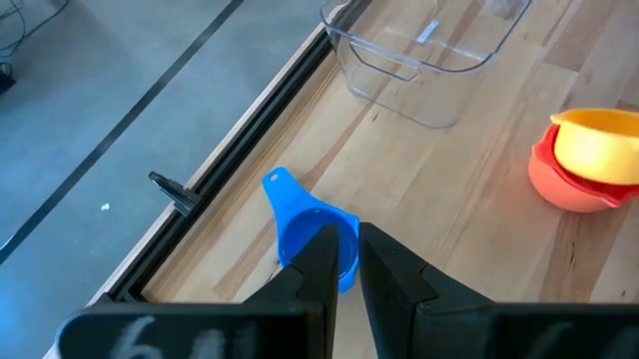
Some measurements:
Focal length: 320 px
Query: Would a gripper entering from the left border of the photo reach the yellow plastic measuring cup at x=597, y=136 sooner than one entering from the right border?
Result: No
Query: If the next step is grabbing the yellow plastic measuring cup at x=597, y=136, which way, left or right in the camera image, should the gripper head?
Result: Right
